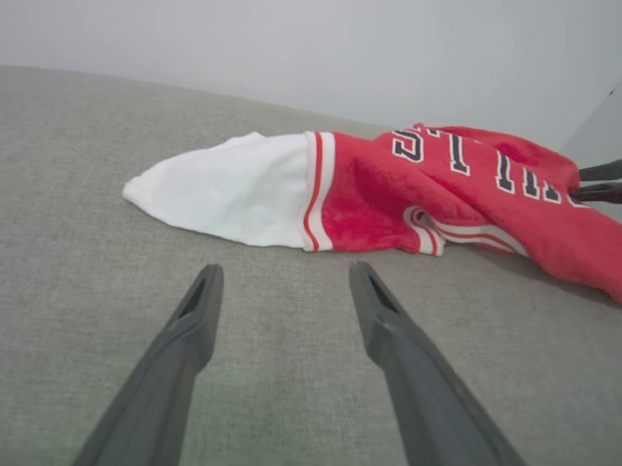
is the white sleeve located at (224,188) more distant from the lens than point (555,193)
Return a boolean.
false
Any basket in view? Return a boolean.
false
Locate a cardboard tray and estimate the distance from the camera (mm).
can't see any cardboard tray
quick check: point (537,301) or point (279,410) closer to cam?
point (279,410)
